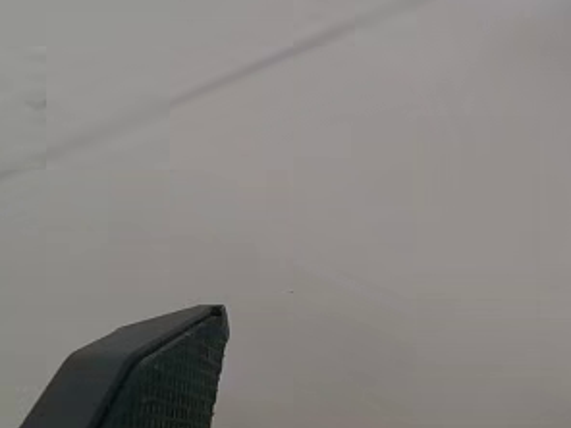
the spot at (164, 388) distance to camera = 8.2 cm
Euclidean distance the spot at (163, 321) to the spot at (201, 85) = 17.9 cm
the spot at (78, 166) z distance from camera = 24.0 cm
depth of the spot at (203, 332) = 9.7 cm
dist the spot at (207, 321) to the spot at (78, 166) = 15.2 cm
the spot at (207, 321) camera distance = 9.9 cm
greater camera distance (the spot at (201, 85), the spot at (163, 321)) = the spot at (201, 85)
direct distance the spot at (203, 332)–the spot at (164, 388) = 1.6 cm
